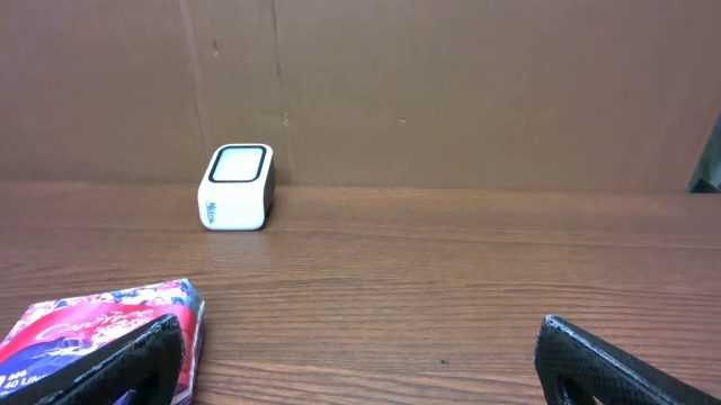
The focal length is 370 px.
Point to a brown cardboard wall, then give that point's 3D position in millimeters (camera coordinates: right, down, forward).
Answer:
(451, 90), at (145, -171, 564)

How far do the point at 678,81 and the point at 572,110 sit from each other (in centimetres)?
14.5

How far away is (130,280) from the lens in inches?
16.08

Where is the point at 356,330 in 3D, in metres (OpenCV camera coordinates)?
(-0.001, 0.119, 0.336)

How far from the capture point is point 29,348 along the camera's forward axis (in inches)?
9.92

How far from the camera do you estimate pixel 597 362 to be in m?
0.07

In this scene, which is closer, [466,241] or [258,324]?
[258,324]

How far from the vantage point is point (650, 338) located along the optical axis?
32.1 centimetres

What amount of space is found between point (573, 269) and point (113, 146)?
75.0 cm

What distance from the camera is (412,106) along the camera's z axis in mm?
579

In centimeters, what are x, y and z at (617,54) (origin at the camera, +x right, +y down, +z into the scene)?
(37.6, -21.1, 52.1)

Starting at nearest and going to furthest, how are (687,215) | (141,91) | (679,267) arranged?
(679,267), (687,215), (141,91)

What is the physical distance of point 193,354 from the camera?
0.899 ft

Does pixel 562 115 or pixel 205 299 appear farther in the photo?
pixel 562 115

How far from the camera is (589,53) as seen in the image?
524mm

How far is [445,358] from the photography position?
30.5 cm

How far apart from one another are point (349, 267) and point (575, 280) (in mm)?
248

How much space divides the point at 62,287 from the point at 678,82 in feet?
2.79
